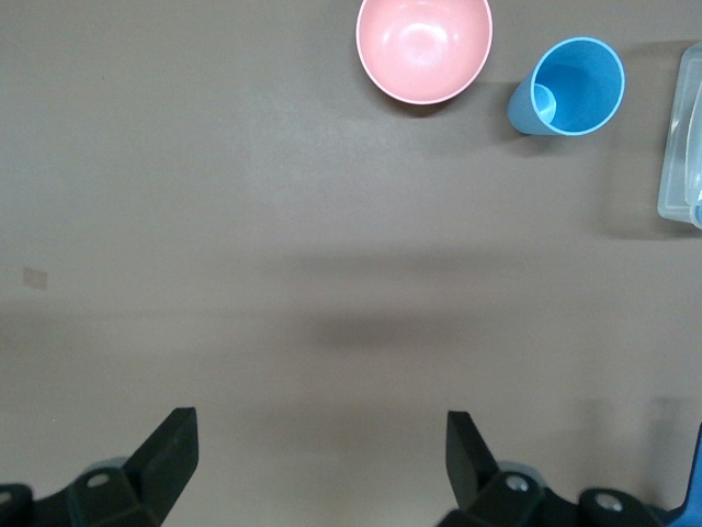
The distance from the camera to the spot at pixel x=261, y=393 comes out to 54.9 cm.
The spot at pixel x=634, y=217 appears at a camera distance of 50.1 cm.
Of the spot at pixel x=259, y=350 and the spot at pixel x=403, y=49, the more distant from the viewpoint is the spot at pixel x=259, y=350.
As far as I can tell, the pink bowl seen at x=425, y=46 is 45.9 cm from the camera.
